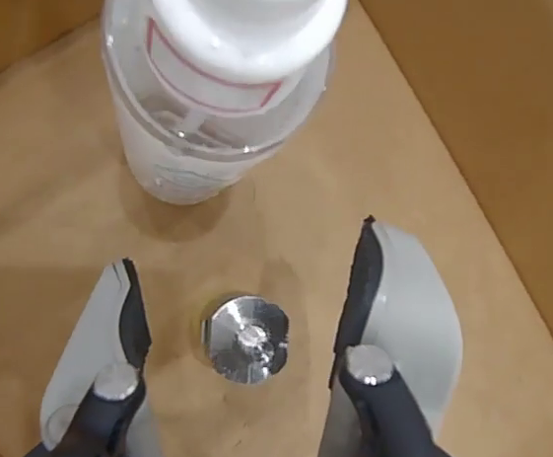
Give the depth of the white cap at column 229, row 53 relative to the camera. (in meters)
0.059
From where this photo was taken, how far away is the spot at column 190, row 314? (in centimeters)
16.9
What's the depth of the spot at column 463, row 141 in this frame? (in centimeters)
18.8
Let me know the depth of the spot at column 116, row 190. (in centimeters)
16.5
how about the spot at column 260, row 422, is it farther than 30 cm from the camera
no
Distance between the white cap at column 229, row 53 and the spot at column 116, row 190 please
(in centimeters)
11.8
